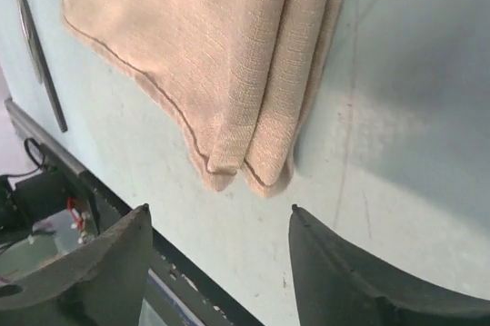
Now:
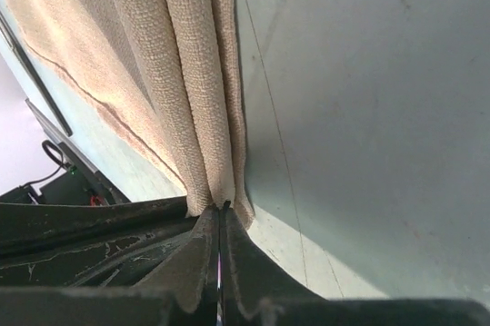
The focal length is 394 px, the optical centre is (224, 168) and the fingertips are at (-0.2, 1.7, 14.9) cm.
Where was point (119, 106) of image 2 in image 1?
[161, 74]
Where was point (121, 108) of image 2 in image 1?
[162, 75]
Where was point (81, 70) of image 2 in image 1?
[127, 42]
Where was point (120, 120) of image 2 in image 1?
[158, 86]
